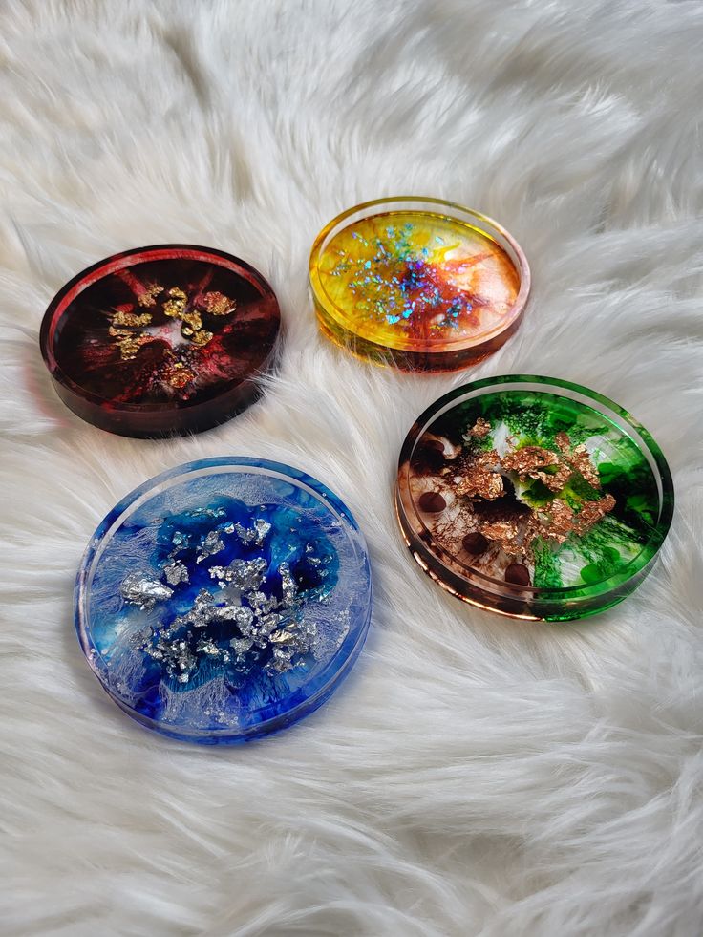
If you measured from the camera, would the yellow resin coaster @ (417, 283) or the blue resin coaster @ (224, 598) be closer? the blue resin coaster
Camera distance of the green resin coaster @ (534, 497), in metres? 0.420 m
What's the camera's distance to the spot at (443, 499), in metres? 0.415 m
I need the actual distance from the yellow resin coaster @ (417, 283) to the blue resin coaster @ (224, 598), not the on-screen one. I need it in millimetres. 166 mm
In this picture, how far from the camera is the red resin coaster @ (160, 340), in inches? 18.1 in
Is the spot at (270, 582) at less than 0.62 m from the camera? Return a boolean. true
